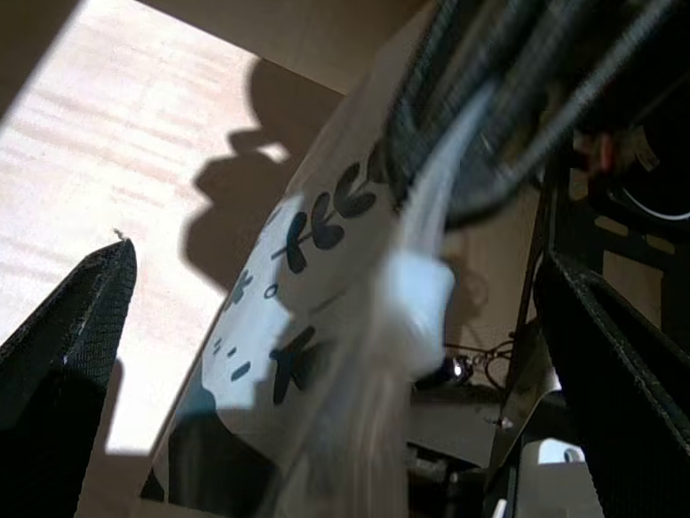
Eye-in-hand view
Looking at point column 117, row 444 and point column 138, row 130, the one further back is point column 138, row 130.
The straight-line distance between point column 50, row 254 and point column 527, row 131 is 19.9 centimetres.
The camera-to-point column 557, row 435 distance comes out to 40.1 centimetres.
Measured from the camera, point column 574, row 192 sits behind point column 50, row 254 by 25.4 centimetres.
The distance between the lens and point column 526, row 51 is 8.5 centimetres.
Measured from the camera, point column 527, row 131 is 8.7 centimetres away.
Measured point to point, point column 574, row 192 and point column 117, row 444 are 39.7 centimetres apart.
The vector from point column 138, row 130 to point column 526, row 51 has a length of 21.3 centimetres.
